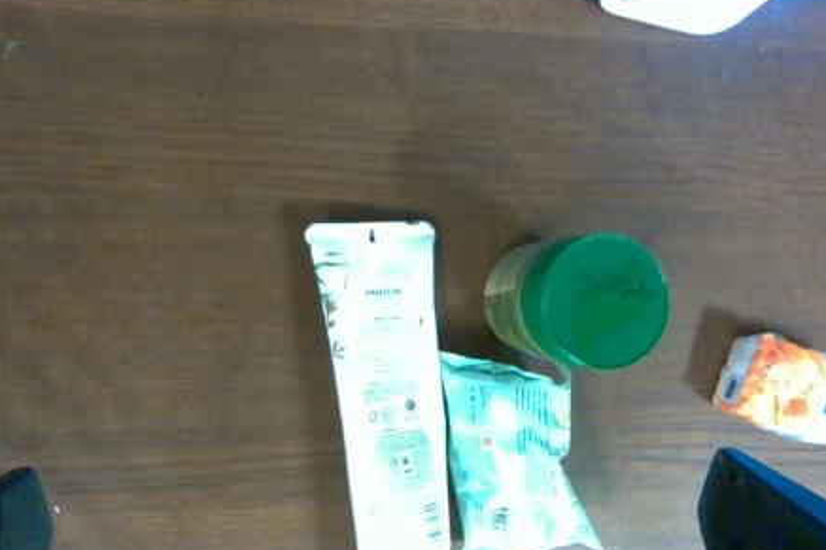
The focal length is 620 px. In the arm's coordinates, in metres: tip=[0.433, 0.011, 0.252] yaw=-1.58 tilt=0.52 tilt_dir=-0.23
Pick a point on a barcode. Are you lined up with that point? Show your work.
Barcode: pixel (431, 505)
Going straight down, the gripper lands at: (301, 364)
Error right in the image: about 0.069 m
Error up in the image: about -0.070 m
Image right, in the arm's axes = (cos(yaw), sin(yaw)) = (cos(-1.58), sin(-1.58)) = (-0.009, -1.000)
Image up, in the arm's axes = (-sin(yaw), cos(yaw)) = (1.000, -0.009)
Move = error right * image right + error up * image up = 0.069 * (-0.009, -1.000) + (-0.070) * (1.000, -0.009) = (-0.071, -0.068) m
New position = tip + move = (0.433, 0.011) + (-0.071, -0.068) = (0.362, -0.057) m
Distance to move = sqrt((-0.071)^2 + (-0.068)^2) = 0.098 m
Lined up (within 0.02 m)? 0.098 >= 0.02, so no
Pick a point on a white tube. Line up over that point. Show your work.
White tube: pixel (373, 256)
Going straight down, the gripper lands at: (301, 364)
Error right in the image: about 0.038 m
Error up in the image: about 0.061 m
Image right, in the arm's axes = (cos(yaw), sin(yaw)) = (cos(-1.58), sin(-1.58)) = (-0.009, -1.000)
Image up, in the arm's axes = (-sin(yaw), cos(yaw)) = (1.000, -0.009)
Move = error right * image right + error up * image up = 0.038 * (-0.009, -1.000) + 0.061 * (1.000, -0.009) = (0.061, -0.039) m
New position = tip + move = (0.433, 0.011) + (0.061, -0.039) = (0.494, -0.028) m
Distance to move = sqrt(0.061^2 + (-0.039)^2) = 0.072 m
Lined up to begin with (within 0.02 m)? 0.072 >= 0.02, so no
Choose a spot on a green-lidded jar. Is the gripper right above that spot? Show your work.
Green-lidded jar: pixel (575, 290)
Going straight down, the gripper lands at: (301, 364)
Error right in the image: about 0.126 m
Error up in the image: about 0.042 m
Image right, in the arm's axes = (cos(yaw), sin(yaw)) = (cos(-1.58), sin(-1.58)) = (-0.009, -1.000)
Image up, in the arm's axes = (-sin(yaw), cos(yaw)) = (1.000, -0.009)
Move = error right * image right + error up * image up = 0.126 * (-0.009, -1.000) + 0.042 * (1.000, -0.009) = (0.041, -0.126) m
New position = tip + move = (0.433, 0.011) + (0.041, -0.126) = (0.474, -0.115) m
Distance to move = sqrt(0.041^2 + (-0.126)^2) = 0.133 m
Lined up (within 0.02 m)? 0.133 >= 0.02, so no
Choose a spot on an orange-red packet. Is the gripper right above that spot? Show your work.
Orange-red packet: pixel (785, 386)
Going straight down, the gripper lands at: (301, 364)
Error right in the image: about 0.289 m
Error up in the image: about -0.010 m
Image right, in the arm's axes = (cos(yaw), sin(yaw)) = (cos(-1.58), sin(-1.58)) = (-0.009, -1.000)
Image up, in the arm's axes = (-sin(yaw), cos(yaw)) = (1.000, -0.009)
Move = error right * image right + error up * image up = 0.289 * (-0.009, -1.000) + (-0.010) * (1.000, -0.009) = (-0.013, -0.289) m
New position = tip + move = (0.433, 0.011) + (-0.013, -0.289) = (0.420, -0.278) m
Distance to move = sqrt((-0.013)^2 + (-0.289)^2) = 0.289 m
Lined up (within 0.02 m)? 0.289 >= 0.02, so no
